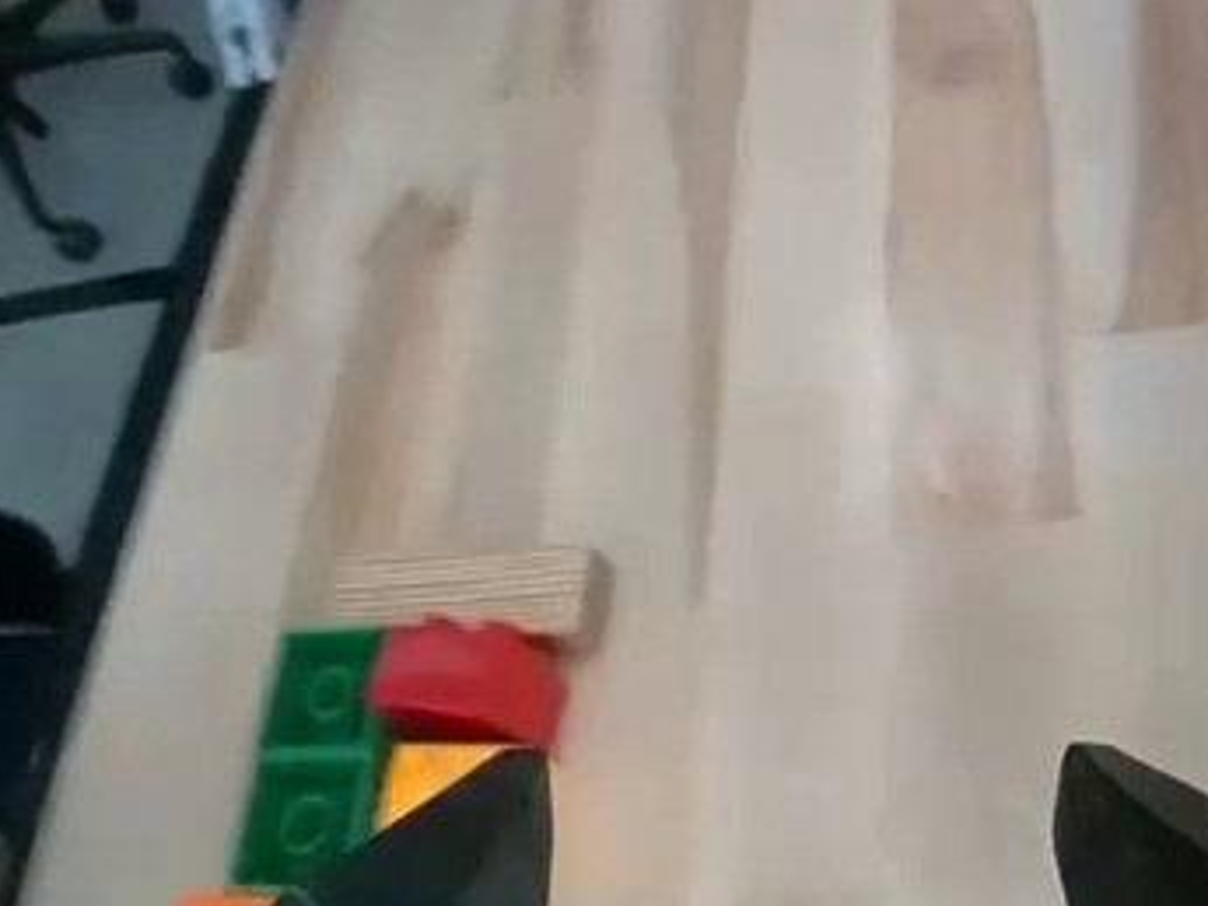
A ruler laid along the red studded block at (467,687) would read about 43 mm.
The span of the red studded block at (467,687) from edge to edge is 25 mm.
The scene depth at the red studded block at (467,687) is 250 mm.
